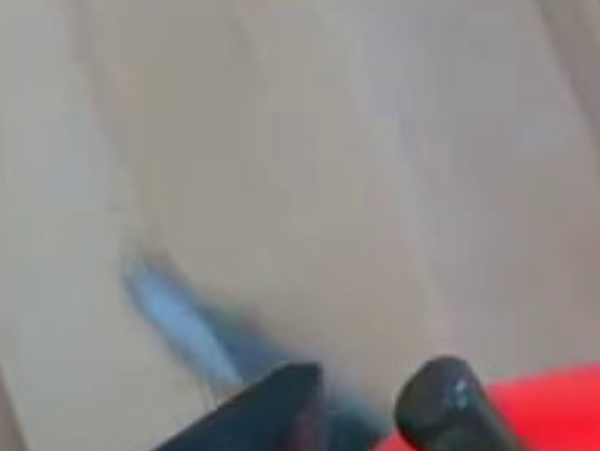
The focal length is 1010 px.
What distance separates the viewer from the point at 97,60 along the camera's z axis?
0.201 meters

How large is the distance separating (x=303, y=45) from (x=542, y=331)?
66 millimetres

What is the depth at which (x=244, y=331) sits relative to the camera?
0.621ft

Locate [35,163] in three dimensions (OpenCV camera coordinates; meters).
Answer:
(-0.050, -0.012, 0.208)

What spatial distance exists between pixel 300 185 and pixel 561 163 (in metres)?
0.048

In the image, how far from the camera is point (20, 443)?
0.212 meters

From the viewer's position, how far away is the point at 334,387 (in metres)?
0.182

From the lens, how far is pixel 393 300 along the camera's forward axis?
0.580ft

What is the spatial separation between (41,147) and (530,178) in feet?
0.318

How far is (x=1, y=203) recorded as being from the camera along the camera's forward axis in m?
0.212

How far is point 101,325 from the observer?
203mm

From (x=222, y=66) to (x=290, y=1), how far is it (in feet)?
0.058

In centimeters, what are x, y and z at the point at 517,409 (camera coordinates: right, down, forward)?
(2.1, 1.7, 9.3)

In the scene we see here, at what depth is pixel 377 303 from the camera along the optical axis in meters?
0.178

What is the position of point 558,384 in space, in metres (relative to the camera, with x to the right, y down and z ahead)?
(0.025, 0.016, 0.096)

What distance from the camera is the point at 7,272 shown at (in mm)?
212

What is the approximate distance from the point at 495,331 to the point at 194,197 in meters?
0.062

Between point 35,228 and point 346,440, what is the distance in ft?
0.247
